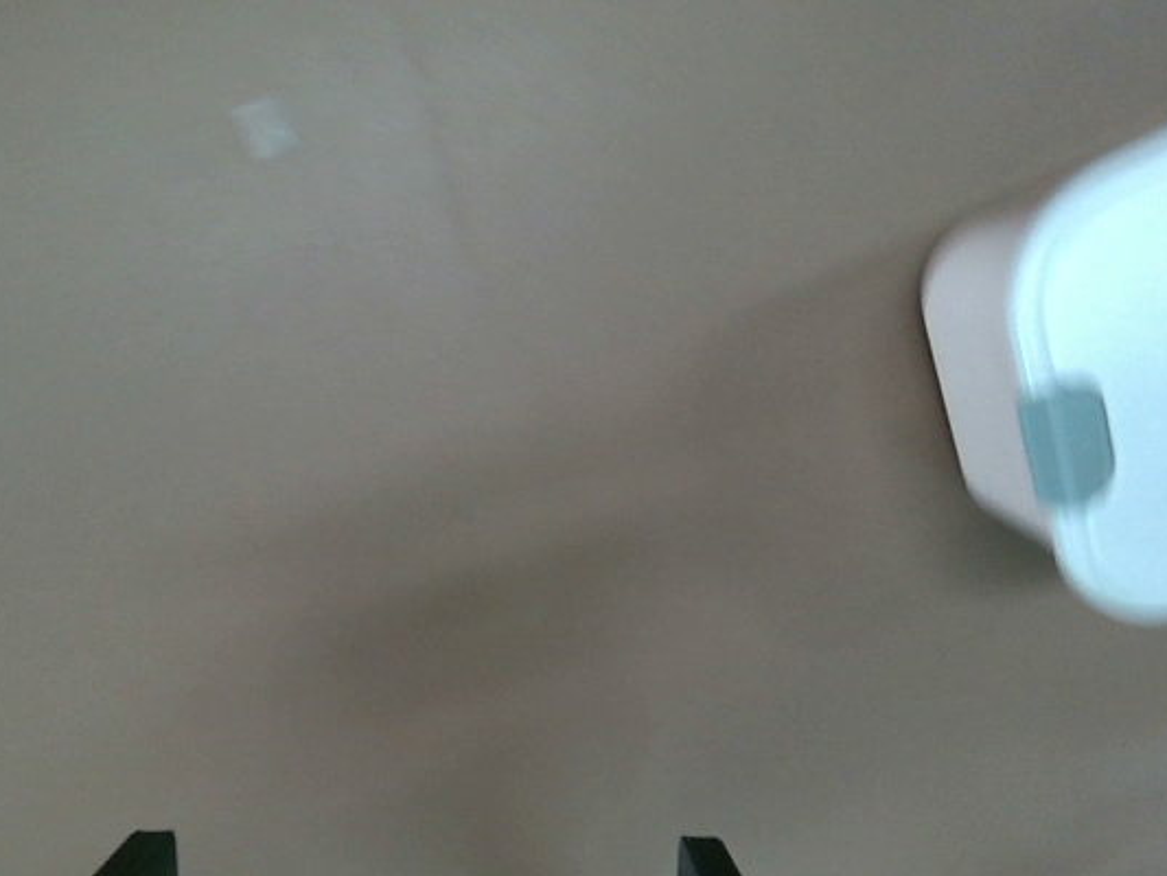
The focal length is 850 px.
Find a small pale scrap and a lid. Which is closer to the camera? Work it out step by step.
Small pale scrap: at (266, 130), depth ≈ 49.0 cm
Lid: at (1098, 263), depth ≈ 39.2 cm
Compare the depths: 39.2 < 49.0
Closer: lid
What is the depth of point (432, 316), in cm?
52.7
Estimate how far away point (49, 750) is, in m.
0.599
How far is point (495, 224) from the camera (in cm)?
51.3
